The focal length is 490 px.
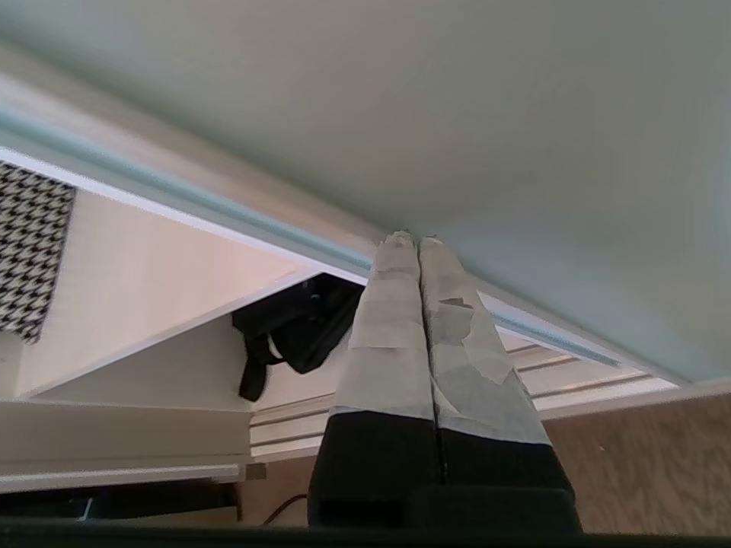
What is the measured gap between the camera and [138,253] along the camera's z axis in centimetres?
59.4

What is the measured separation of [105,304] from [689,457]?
0.798 metres

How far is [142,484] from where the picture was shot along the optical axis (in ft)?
3.401

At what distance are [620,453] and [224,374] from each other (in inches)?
30.39

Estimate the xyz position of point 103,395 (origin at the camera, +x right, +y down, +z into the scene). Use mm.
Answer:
(-463, 214, 862)

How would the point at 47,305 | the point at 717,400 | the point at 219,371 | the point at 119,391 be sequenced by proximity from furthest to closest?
the point at 219,371, the point at 119,391, the point at 47,305, the point at 717,400

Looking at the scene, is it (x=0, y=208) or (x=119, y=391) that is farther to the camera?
(x=119, y=391)

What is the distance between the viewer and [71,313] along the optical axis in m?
0.684

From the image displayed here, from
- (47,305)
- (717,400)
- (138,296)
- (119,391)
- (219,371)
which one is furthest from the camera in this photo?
(219,371)

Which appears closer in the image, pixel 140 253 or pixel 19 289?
pixel 140 253

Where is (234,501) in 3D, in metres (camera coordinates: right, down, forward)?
(-0.315, 0.545, 1.169)

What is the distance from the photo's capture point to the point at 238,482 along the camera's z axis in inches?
46.51

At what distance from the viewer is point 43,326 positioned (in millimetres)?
746

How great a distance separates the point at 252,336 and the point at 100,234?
401 millimetres

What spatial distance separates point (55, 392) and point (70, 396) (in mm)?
26

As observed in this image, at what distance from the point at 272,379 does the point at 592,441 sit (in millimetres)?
657

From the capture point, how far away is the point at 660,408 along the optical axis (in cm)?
68.7

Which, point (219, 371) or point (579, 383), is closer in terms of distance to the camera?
point (579, 383)

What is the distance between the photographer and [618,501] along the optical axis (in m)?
0.690

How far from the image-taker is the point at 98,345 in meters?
0.605

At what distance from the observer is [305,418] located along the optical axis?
1008 millimetres

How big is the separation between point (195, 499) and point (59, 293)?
0.621m

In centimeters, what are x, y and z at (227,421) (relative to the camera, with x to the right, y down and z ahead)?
(-30.0, 32.0, 106.3)
